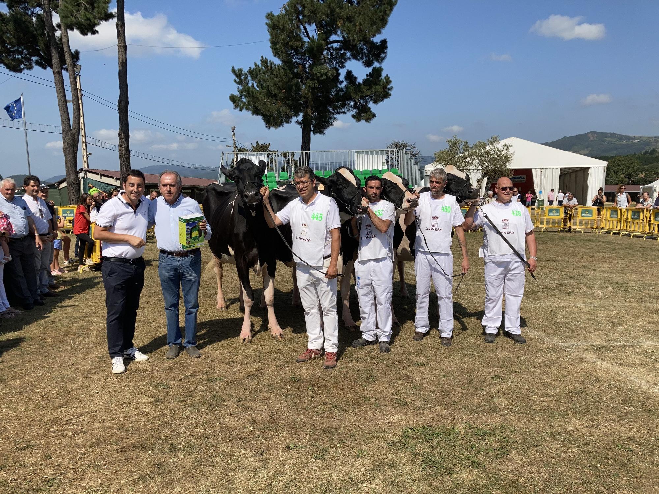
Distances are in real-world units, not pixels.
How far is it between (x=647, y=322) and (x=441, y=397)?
13.6ft

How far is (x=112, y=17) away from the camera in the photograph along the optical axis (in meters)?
18.3

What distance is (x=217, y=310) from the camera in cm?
744

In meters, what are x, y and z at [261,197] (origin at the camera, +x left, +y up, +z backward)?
(0.78, 0.57, -4.97)

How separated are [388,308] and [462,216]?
60.7 inches

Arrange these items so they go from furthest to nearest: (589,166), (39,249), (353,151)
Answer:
(589,166) → (353,151) → (39,249)

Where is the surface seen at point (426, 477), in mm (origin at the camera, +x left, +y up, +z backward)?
(-672, -1591, -3010)

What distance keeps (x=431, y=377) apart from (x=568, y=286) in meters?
5.44

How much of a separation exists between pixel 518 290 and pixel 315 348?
269cm

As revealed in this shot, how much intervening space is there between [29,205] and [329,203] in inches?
247

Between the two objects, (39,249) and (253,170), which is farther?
(39,249)

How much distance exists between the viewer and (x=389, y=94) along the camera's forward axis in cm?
2223

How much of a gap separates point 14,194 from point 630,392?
8.92 m

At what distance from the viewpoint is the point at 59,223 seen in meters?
10.5

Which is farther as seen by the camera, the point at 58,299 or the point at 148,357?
the point at 58,299

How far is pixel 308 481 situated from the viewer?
299 centimetres

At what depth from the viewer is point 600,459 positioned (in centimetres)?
317

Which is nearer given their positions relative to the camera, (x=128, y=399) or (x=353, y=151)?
(x=128, y=399)

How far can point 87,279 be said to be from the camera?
1005 centimetres

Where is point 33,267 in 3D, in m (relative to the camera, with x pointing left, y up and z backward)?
(5.14, -0.36, -7.56)

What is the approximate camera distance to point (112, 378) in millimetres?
4637

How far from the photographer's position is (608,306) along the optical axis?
7172mm

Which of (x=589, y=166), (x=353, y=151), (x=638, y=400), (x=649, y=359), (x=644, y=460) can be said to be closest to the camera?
(x=644, y=460)
